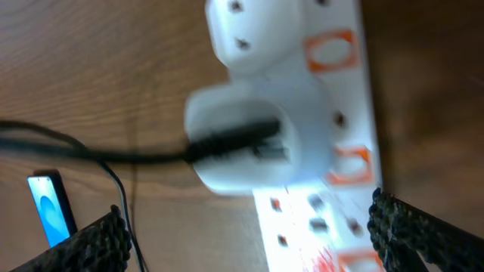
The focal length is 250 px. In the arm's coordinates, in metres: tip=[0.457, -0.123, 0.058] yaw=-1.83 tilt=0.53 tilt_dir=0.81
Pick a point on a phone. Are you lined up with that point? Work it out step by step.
Phone: pixel (46, 185)
Spot straight below the gripper: (276, 186)
Gap right in the picture ≈ -0.310 m
Gap up in the picture ≈ -0.069 m
Picture right, in the arm's axes = (cos(yaw), sin(yaw)) = (cos(-1.83), sin(-1.83)) = (-0.256, -0.967)
Picture up, in the arm's axes = (-sin(yaw), cos(yaw)) = (0.967, -0.256)
Move = gap right · picture right + gap up · picture up = -0.310 · (-0.256, -0.967) + (-0.069) · (0.967, -0.256) = (0.013, 0.317) m
Target = tip + move = (0.457, -0.123) + (0.013, 0.317) = (0.470, 0.194) m
Distance to move = √(0.013² + 0.317²) = 0.317 m
Lined up (within 0.02 m)? 0.317 ≥ 0.02, so no
